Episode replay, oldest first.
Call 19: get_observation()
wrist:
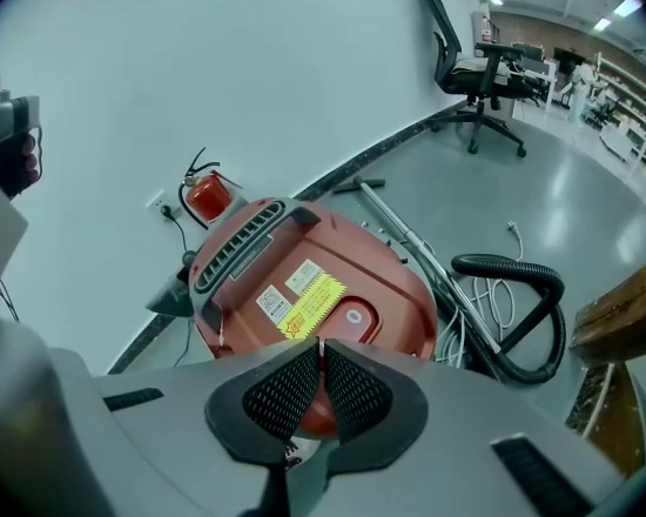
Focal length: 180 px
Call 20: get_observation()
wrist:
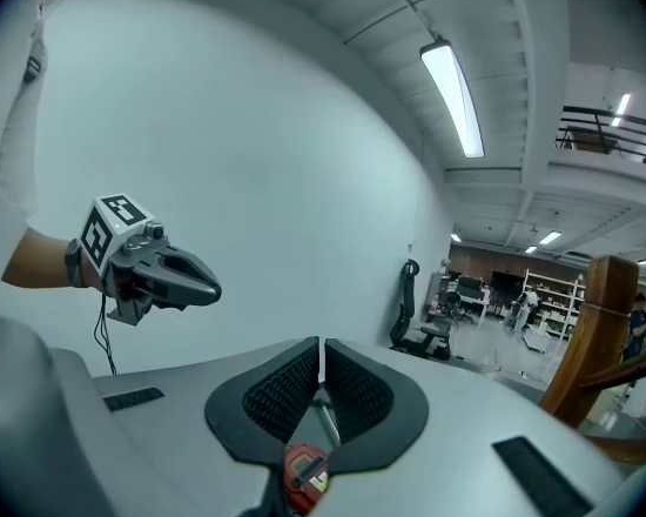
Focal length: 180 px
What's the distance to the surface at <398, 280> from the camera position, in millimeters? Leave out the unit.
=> 1690
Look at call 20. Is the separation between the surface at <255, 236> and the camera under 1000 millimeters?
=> Yes.
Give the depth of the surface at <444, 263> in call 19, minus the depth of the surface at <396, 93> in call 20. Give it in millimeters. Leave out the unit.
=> -608
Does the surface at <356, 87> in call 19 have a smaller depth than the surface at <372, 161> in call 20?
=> Yes.
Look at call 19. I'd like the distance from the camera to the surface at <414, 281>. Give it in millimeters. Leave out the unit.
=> 137
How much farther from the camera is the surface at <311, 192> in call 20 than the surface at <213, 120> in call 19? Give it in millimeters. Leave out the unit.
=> 437
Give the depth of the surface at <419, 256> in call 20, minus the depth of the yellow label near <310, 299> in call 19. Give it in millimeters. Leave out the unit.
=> 1804
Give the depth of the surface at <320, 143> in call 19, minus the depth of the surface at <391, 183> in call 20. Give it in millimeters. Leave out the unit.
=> -584
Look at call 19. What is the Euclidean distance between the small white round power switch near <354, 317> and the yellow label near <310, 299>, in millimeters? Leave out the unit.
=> 36
